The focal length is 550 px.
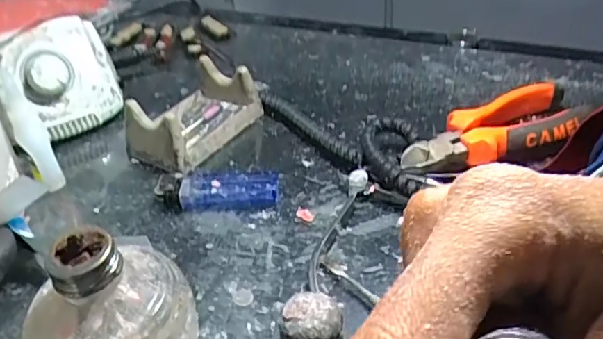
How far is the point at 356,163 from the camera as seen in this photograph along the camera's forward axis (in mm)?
384

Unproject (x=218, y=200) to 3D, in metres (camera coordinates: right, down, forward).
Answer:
(-0.055, 0.020, 0.365)

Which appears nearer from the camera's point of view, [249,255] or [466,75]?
[249,255]

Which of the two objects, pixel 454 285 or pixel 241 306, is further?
pixel 241 306

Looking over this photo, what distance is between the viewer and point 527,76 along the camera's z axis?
0.487 metres

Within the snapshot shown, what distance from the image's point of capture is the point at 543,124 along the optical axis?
1.232ft

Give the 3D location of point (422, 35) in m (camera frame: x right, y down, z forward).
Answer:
(0.128, -0.141, 0.583)

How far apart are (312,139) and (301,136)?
0.013 m

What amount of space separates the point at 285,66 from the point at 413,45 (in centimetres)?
13.0

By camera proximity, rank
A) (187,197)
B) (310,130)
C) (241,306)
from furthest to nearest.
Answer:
(310,130), (187,197), (241,306)

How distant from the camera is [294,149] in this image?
0.419 metres

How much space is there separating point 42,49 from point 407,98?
29.5 cm

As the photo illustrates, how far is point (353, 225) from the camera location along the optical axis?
34.6cm

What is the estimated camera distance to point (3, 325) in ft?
0.997

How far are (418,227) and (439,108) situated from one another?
343 mm

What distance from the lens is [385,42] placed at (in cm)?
55.5

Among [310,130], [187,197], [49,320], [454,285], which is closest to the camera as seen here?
[454,285]

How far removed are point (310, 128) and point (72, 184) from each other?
182 mm

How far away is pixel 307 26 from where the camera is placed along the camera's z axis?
0.599m

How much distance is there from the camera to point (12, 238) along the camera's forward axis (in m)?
0.324

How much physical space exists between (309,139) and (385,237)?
11.5 cm

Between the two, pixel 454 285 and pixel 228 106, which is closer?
pixel 454 285

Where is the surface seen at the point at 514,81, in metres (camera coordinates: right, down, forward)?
(0.188, -0.078, 0.488)
